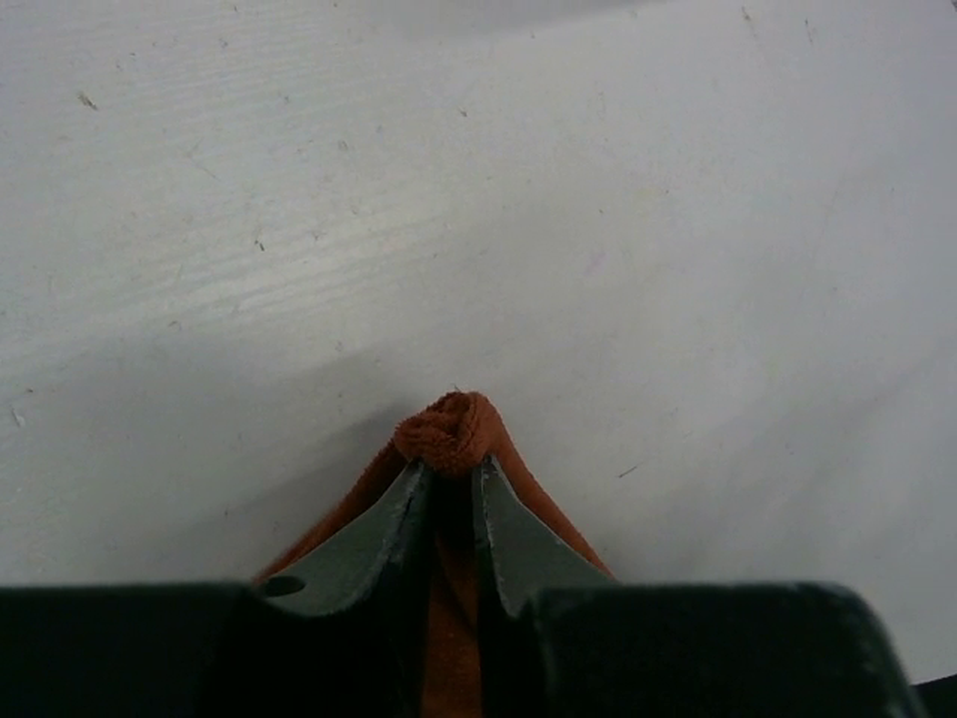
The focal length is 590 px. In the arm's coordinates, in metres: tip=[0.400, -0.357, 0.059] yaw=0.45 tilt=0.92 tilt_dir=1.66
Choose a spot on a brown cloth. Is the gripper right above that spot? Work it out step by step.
Brown cloth: pixel (449, 427)
Where the gripper would land: (402, 438)
Error right in the picture ≈ -0.004 m
Error up in the picture ≈ 0.010 m
Picture right, in the arm's axes = (cos(yaw), sin(yaw)) = (cos(0.45), sin(0.45)) = (0.900, 0.435)
Picture up, in the arm's axes = (-sin(yaw), cos(yaw)) = (-0.435, 0.900)
Move = error right · picture right + error up · picture up = -0.004 · (0.900, 0.435) + 0.010 · (-0.435, 0.900) = (-0.008, 0.007) m
New position = tip + move = (0.400, -0.357) + (-0.008, 0.007) = (0.392, -0.350) m
Length of the move = √((-0.008)² + 0.007²) = 0.011 m
Lined up (within 0.02 m)? 0.011 < 0.02, so yes
